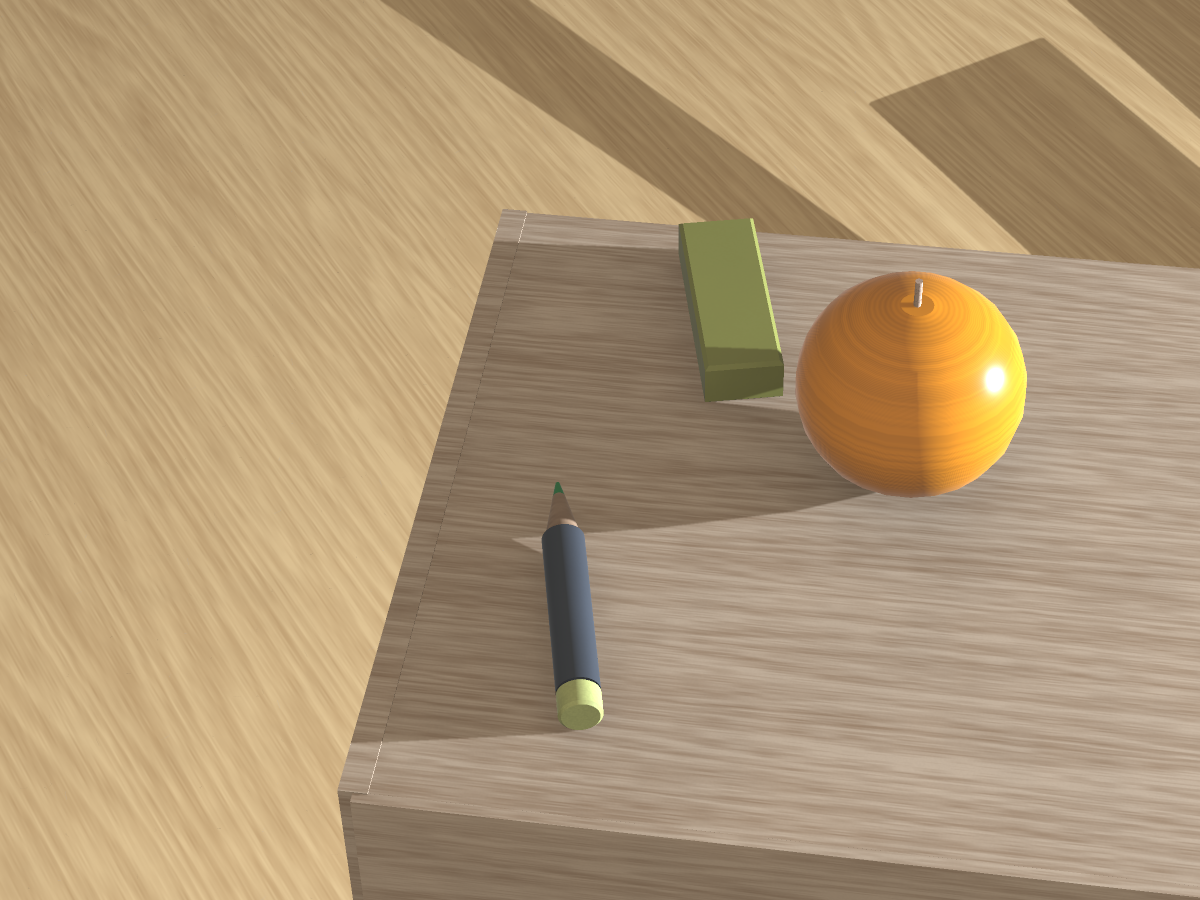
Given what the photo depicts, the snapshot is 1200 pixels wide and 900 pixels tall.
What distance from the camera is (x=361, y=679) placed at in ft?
9.052

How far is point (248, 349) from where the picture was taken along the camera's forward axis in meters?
3.131

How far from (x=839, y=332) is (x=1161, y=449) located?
13.1 centimetres

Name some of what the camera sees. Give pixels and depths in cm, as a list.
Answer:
- marker (571, 619): 84.0 cm

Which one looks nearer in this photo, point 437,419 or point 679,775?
point 679,775

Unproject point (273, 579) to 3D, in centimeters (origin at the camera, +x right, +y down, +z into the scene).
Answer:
(-35.5, 14.1, 286.4)

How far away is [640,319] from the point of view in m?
0.964

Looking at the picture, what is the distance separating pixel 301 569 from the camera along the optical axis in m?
2.874

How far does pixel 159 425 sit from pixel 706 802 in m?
2.305

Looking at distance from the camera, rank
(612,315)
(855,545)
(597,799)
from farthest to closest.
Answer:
(612,315) > (855,545) > (597,799)

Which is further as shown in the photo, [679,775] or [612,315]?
[612,315]

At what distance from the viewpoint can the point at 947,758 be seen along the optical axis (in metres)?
0.815

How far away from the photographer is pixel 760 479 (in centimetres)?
90.3

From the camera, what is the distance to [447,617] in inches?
33.89

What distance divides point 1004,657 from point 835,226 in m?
2.459

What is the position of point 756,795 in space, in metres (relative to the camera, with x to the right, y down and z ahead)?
(0.048, 0.106, 0.806)

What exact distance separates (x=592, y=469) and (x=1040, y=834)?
0.209 metres

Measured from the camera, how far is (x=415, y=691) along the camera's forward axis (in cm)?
83.8
